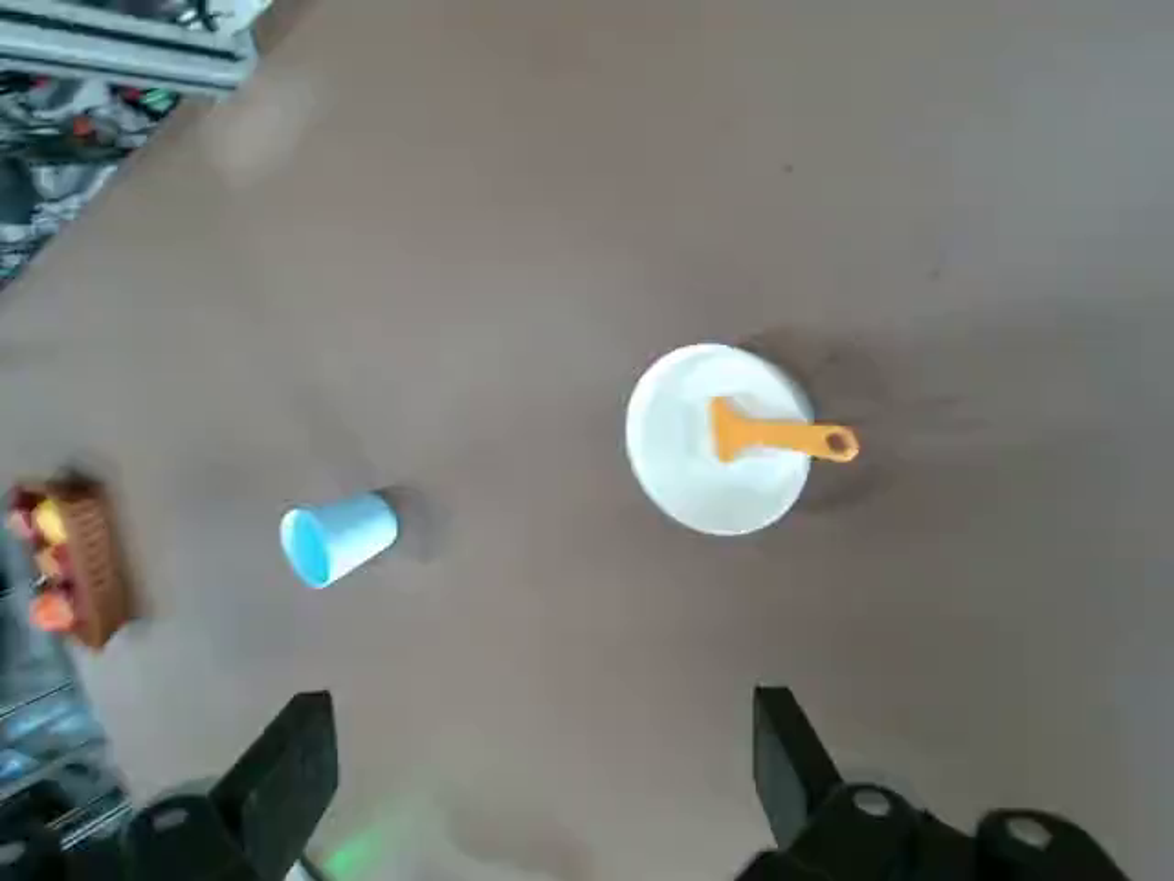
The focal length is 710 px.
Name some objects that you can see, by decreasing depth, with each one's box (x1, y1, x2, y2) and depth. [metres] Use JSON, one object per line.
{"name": "toy fruit", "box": [29, 589, 77, 633], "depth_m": 1.131}
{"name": "brown wicker basket", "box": [17, 474, 134, 650], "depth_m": 1.120}
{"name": "toy fruit", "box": [6, 508, 37, 541], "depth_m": 1.115}
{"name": "toy fruit", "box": [35, 545, 70, 580], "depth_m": 1.115}
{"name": "toy fruit", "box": [33, 497, 68, 545], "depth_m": 1.079}
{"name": "light blue cup", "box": [281, 492, 398, 589], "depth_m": 0.630}
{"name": "white bowl", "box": [626, 343, 813, 536], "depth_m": 0.476}
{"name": "orange brush", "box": [710, 398, 860, 463], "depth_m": 0.439}

